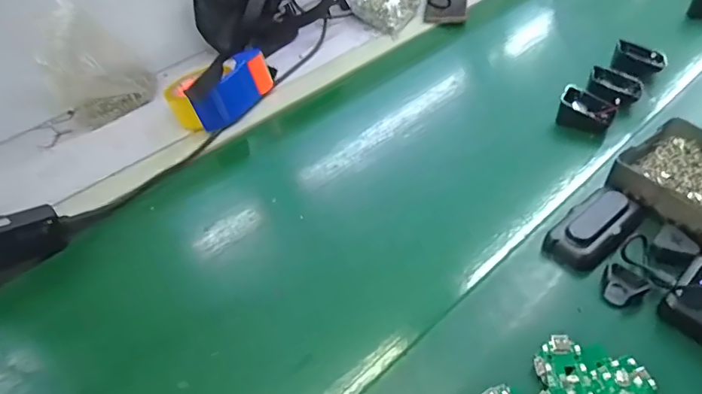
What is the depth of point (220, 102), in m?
0.65
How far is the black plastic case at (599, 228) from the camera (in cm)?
45.7
